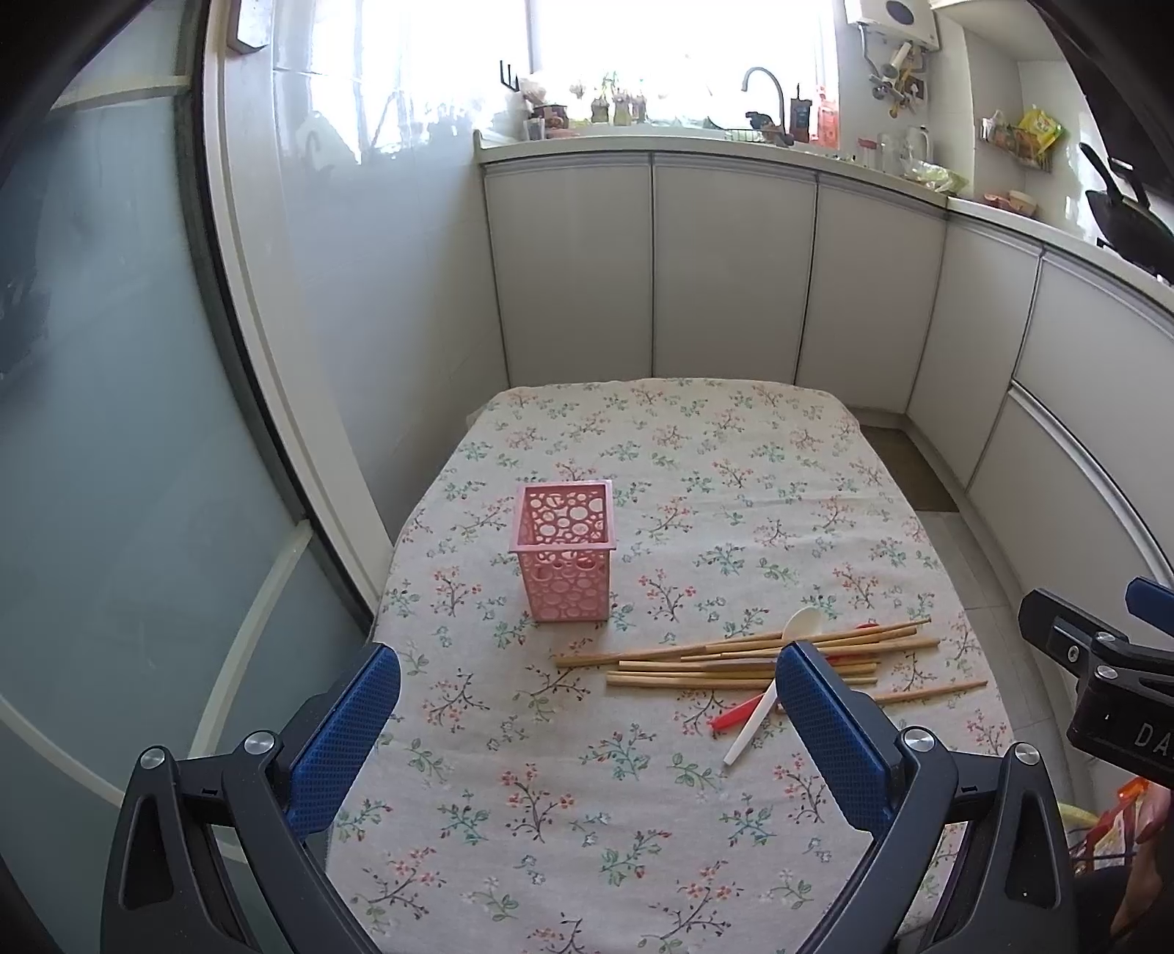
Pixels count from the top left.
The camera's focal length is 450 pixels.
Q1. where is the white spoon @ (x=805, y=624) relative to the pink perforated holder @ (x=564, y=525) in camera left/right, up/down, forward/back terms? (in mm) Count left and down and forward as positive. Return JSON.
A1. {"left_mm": -216, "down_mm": 89, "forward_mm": -40}

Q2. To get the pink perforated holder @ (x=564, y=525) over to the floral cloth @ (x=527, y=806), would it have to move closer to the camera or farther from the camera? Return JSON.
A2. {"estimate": "closer"}

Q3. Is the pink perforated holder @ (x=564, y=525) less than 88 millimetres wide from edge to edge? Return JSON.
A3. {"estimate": true}

